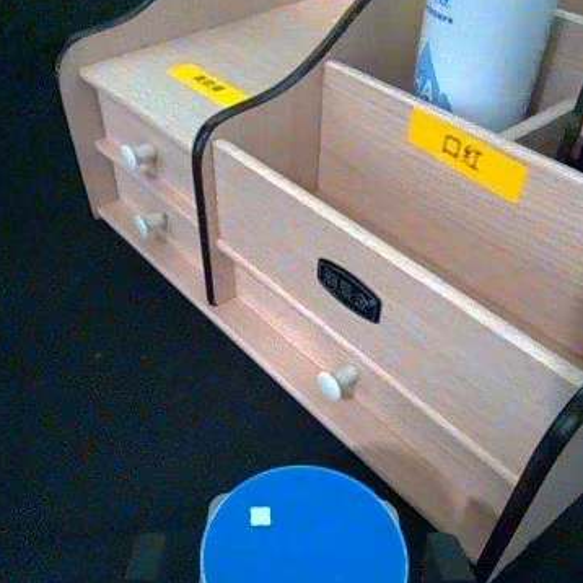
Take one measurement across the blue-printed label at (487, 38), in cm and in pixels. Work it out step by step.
Real span ≈ 4.3 cm
Endpoints: (423, 27), (545, 48)
Apparent span = √((545 - 423)² + (48 - 27)²) = 124 px
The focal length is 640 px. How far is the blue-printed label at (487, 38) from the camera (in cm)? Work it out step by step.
Distance from the camera = focal length · real span / apparent span = 640 · 4.3 / 124 = 22.2 cm
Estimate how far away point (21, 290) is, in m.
0.32
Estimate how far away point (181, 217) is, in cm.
30.1
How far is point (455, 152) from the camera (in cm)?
22.4
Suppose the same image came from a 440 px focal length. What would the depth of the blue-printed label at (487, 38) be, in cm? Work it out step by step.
Distance from the camera = focal length · real span / apparent span = 440 · 4.3 / 124 = 15.3 cm
